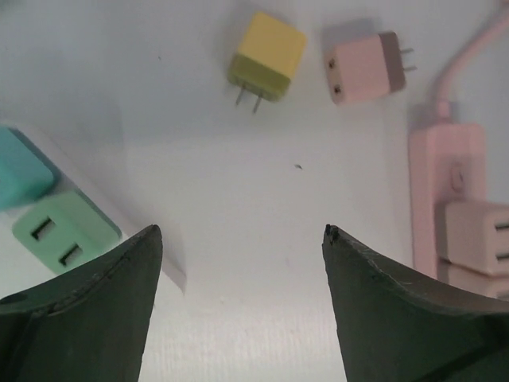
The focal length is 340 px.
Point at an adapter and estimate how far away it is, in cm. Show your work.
Pixel: (367, 71)
Endpoints: (328, 79), (402, 59)
Span in the image = sqrt((402 - 328)**2 + (79 - 59)**2) = 77 px
Real span ~ 5.1 cm
Distance = focal length * real span / span in the image = 340 * 5.1 / 77 = 22.5 cm
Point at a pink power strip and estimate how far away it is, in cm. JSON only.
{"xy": [446, 146], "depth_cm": 23.9}
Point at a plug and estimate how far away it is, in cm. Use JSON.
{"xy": [1, 175], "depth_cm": 15.9}
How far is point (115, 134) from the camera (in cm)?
23.6
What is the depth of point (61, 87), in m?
0.229
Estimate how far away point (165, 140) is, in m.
0.241
